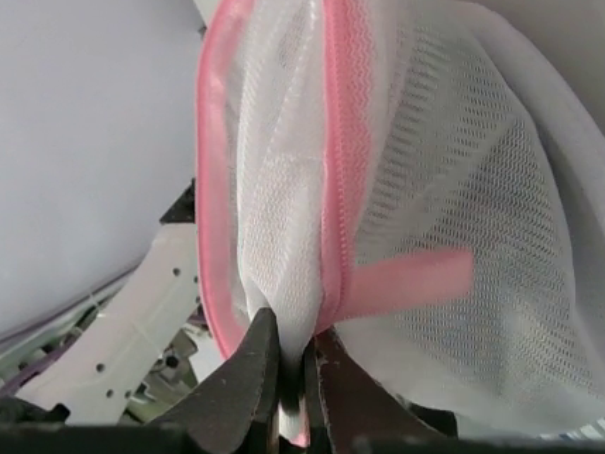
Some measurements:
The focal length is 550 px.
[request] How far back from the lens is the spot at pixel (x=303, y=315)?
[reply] 4.4 in
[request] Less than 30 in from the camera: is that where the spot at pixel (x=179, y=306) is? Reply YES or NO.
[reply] YES
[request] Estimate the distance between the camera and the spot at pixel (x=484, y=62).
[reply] 5.8 in
